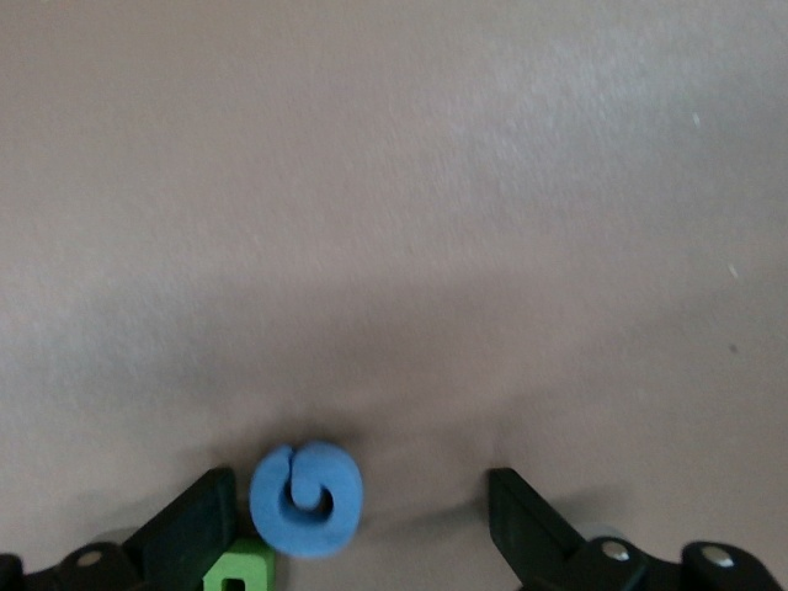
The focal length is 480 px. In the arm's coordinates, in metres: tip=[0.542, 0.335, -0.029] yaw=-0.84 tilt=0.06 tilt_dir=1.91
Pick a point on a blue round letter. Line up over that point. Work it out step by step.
Blue round letter: pixel (305, 500)
Spot straight below the gripper: (365, 470)
Gap right in the image ≈ -0.012 m
Gap up in the image ≈ 0.007 m (measured parallel to the ground, though from here the point appears below the landing spot)
Image right, in the arm's axes = (cos(yaw), sin(yaw)) = (cos(-0.84), sin(-0.84)) = (0.667, -0.745)
Image up, in the arm's axes = (-sin(yaw), cos(yaw)) = (0.745, 0.667)
Move = gap right · image right + gap up · image up = -0.012 · (0.667, -0.745) + 0.007 · (0.745, 0.667) = (-0.003, 0.014) m
Target = tip + move = (0.542, 0.335) + (-0.003, 0.014) = (0.539, 0.349) m
Length of the move = √((-0.003)² + 0.014²) = 0.014 m
Lined up already (within 0.02 m)? 0.014 < 0.02, so yes
